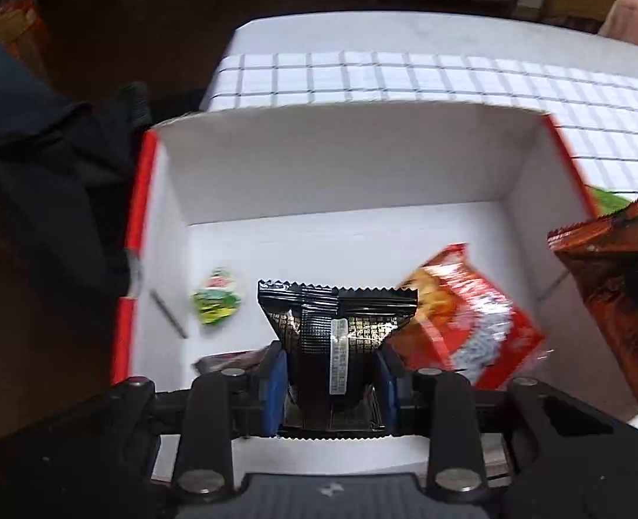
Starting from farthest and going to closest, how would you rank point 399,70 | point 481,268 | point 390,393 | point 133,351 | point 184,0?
point 184,0
point 399,70
point 481,268
point 133,351
point 390,393

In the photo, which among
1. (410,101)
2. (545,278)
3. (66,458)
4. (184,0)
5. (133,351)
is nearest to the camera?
(66,458)

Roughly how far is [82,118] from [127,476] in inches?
29.71

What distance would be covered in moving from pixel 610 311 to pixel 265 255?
24.4 cm

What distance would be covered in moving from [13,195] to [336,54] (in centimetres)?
53.6

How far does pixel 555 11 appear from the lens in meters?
0.643

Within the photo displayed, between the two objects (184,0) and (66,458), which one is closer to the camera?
(66,458)

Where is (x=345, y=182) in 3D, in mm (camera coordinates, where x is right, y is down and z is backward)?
(20, -58, -328)

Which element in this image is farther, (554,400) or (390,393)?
(390,393)

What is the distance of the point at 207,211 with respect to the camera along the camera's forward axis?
337 mm

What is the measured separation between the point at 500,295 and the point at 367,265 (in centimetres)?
10.4

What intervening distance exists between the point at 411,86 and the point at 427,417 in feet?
1.383

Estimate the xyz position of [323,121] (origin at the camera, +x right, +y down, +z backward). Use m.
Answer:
(0.003, -0.090, -0.277)

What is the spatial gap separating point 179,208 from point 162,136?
0.238 ft

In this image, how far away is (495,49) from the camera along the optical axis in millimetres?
496

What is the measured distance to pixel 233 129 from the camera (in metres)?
0.274

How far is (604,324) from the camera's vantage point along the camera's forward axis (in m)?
0.167

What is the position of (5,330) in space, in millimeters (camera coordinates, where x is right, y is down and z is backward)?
(-916, 212, -1035)

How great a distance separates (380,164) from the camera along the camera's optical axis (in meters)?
0.314

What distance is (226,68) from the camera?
1.504 ft

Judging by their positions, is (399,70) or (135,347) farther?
(399,70)

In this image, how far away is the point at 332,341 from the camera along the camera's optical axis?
0.140 meters

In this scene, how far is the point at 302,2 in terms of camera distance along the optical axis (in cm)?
187.3
